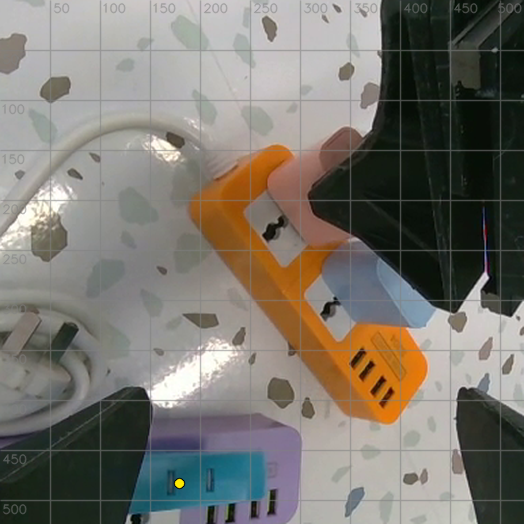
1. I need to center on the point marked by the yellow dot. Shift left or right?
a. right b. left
b
